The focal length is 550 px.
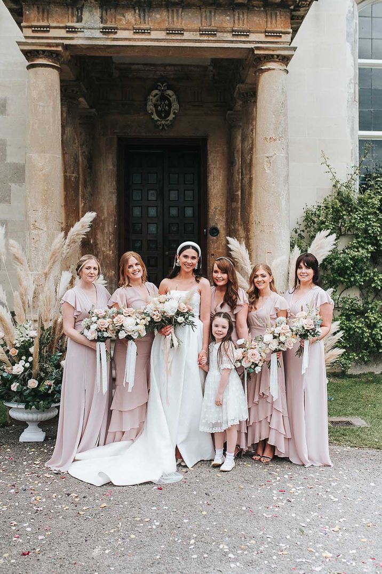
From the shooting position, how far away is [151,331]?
5.02 meters

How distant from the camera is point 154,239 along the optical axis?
10.7 m

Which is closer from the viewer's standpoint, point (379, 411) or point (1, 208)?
point (379, 411)

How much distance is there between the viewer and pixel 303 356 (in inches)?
197

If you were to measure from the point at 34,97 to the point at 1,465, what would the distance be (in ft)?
15.5

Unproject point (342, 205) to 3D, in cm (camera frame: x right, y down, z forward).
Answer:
(275, -148, 991)

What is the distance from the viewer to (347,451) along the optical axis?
18.2ft

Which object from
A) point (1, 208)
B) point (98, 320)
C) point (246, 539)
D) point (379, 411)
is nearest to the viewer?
point (246, 539)

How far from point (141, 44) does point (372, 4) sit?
19.5 feet

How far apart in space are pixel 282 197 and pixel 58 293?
3.33 m

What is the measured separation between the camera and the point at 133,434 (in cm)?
514

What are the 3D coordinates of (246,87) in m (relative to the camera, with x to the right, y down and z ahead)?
(0.91, -3.27, 8.95)

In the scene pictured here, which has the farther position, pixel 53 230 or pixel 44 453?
pixel 53 230

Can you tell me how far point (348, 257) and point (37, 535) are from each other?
742cm

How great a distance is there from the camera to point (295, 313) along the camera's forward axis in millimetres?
5312

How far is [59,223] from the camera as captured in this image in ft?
24.0

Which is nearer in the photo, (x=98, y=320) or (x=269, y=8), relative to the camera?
(x=98, y=320)

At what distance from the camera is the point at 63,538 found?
11.8 feet

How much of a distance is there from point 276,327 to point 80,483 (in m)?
2.15

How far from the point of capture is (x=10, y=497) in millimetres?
4324

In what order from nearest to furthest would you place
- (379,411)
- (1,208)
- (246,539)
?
(246,539) → (379,411) → (1,208)

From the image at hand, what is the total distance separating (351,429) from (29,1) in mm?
6712

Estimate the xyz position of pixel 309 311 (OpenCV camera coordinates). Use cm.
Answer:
(110, 23, 509)
